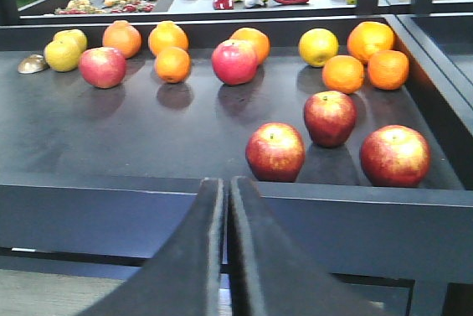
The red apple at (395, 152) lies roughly 40 cm from the fingertips.
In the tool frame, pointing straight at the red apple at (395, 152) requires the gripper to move down.
